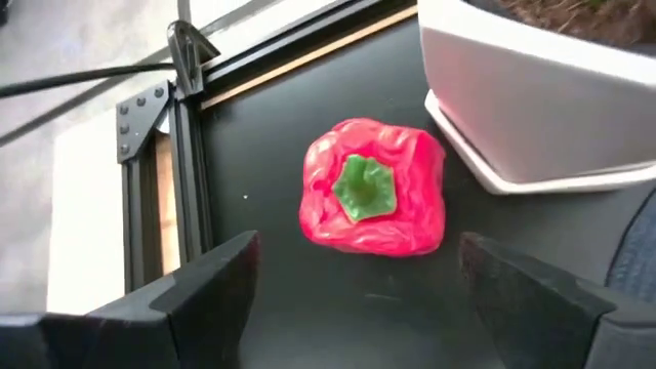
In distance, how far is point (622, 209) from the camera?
0.560ft

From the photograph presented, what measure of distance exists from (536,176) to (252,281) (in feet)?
0.477

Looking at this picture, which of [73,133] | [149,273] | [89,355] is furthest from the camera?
[73,133]

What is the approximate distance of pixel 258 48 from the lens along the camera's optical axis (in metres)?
0.269

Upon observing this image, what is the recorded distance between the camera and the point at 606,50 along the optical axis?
71 mm

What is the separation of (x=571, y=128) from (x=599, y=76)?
0.111 feet

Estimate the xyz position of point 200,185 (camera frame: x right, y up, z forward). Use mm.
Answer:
(-101, 2, 255)

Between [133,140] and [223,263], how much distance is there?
247 mm

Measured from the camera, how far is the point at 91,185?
285 mm

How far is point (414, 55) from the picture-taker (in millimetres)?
236

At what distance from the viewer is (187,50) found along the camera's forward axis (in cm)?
27.9

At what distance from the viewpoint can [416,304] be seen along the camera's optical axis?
7.62 inches

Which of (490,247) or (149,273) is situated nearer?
(490,247)

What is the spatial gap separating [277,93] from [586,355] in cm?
25.1

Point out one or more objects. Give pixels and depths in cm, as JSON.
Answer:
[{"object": "red pepper", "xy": [374, 200], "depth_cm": 14.4}]

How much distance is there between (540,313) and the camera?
0.071m

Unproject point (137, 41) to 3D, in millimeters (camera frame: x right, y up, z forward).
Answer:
(-1006, 761, 1712)

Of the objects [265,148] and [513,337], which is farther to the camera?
[265,148]
